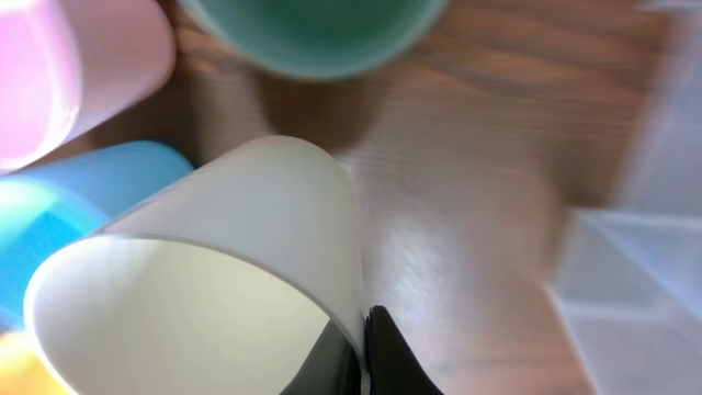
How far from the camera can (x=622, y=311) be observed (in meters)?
0.24

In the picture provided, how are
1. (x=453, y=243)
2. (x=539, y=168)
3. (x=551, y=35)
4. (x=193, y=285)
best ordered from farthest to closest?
1. (x=453, y=243)
2. (x=539, y=168)
3. (x=551, y=35)
4. (x=193, y=285)

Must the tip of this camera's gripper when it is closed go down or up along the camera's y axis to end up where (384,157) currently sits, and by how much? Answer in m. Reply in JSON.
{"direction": "up", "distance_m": 0.057}

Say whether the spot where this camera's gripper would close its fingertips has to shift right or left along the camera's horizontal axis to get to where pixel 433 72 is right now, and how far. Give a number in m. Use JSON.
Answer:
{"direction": "right", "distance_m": 0.042}

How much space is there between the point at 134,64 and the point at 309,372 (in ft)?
0.46

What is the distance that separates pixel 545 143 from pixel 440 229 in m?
0.08

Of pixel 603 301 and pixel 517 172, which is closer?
pixel 517 172

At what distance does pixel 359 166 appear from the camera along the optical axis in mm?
203

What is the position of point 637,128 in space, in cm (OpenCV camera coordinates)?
(15.0, -3.7, 18.6)

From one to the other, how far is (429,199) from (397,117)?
52mm

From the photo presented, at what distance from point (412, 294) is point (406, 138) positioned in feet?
0.35

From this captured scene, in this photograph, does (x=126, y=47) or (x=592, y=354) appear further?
(x=592, y=354)

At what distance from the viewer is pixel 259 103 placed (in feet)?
0.63

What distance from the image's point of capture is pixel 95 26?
116mm

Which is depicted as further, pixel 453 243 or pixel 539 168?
pixel 453 243

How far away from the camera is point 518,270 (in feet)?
0.75

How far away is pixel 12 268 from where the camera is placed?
0.15 metres

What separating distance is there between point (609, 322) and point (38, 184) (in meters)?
0.32

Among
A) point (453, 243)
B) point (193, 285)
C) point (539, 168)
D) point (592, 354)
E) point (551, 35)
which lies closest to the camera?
point (193, 285)

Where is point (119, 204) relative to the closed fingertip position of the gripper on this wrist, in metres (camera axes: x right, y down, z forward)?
(-0.092, -0.031, 0.044)

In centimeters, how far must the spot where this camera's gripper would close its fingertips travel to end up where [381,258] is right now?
13.5

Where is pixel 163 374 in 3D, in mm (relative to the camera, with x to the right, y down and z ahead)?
(-56, 52, 105)

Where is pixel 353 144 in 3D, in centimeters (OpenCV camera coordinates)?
(0.0, -3.0, 19.8)

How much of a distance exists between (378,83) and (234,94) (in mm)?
77

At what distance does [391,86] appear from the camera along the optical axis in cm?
18.4

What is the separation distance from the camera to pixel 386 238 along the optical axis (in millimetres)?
223

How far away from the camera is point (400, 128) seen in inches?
7.60
